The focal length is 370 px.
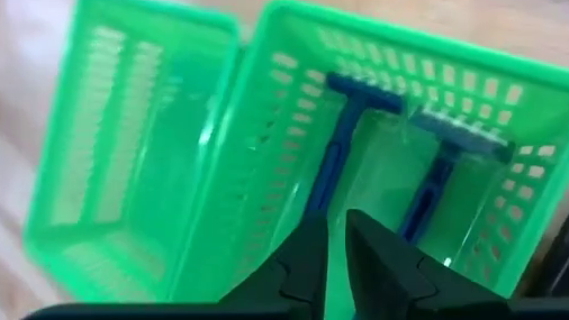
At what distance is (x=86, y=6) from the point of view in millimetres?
196

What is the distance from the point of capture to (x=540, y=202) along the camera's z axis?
0.093 metres

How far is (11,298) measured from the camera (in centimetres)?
33.1

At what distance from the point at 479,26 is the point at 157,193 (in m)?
0.204

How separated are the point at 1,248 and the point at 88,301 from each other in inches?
8.76

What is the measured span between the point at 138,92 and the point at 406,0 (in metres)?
0.164

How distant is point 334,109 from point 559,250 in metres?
0.110

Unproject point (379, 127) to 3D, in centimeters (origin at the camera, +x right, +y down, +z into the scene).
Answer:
(4.4, -1.5, 16.9)

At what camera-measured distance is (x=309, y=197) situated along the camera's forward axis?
17.5 centimetres

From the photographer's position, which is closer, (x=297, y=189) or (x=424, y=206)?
(x=424, y=206)

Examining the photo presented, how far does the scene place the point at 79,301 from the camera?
0.190m

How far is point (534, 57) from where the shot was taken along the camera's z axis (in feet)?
0.466

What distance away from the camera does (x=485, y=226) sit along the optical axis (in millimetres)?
141

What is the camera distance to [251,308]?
3.5cm

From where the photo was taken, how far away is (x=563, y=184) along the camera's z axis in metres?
0.091

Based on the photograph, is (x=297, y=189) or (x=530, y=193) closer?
(x=530, y=193)

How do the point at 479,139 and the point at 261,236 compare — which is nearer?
the point at 479,139

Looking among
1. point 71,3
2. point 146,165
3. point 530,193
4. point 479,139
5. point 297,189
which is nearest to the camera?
point 530,193

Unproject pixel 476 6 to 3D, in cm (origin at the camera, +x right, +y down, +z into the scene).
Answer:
(8.3, -6.7, 15.4)

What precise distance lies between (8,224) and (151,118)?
7.93 inches

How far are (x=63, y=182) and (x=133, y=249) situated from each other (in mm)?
56

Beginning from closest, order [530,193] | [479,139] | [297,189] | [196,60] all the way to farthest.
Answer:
1. [530,193]
2. [479,139]
3. [297,189]
4. [196,60]

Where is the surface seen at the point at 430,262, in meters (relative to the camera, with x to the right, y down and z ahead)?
(0.029, 0.020, 0.070)
